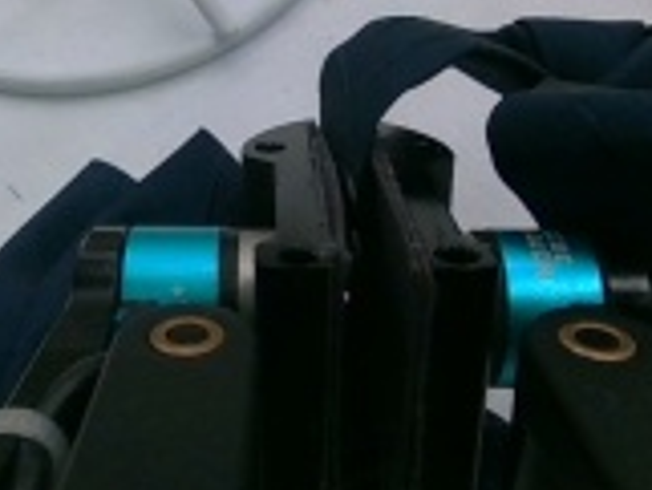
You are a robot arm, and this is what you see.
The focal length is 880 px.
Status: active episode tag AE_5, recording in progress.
Camera-to-point at (423,232) range? Round it. ~9cm
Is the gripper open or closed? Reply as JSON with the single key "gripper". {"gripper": "closed"}
The point at (232,123): how much farther than the point at (617,135)? Round it. ~12cm
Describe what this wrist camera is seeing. Black gripper jaws with bright blue cylindrical parts on either side fill the lower part of the view. Dark navy fabric lies around and between the jaws on a pale surface. A curved grey bar shows at the upper left.
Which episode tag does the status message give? AE_5
What depth does the camera see the point at (613,273) at? Round it. ~9cm
